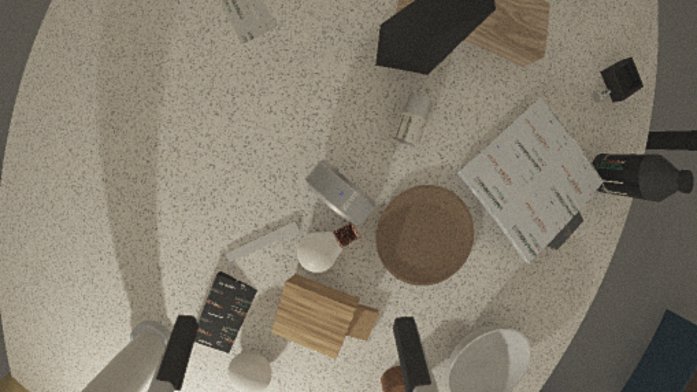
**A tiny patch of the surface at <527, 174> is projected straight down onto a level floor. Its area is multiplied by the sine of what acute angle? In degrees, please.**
76

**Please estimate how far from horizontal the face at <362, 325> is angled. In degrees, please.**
0

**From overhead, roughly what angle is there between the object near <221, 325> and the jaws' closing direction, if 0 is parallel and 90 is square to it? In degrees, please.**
64

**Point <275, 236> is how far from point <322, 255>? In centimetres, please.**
7.9

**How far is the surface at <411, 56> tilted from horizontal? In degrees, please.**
90

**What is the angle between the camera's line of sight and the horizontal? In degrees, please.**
85

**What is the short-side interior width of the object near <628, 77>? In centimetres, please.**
4.4

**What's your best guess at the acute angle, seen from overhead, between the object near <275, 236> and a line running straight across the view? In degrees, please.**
24

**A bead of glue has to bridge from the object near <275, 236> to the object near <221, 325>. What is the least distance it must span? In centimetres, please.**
2.1

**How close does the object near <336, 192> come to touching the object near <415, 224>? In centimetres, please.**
2.6

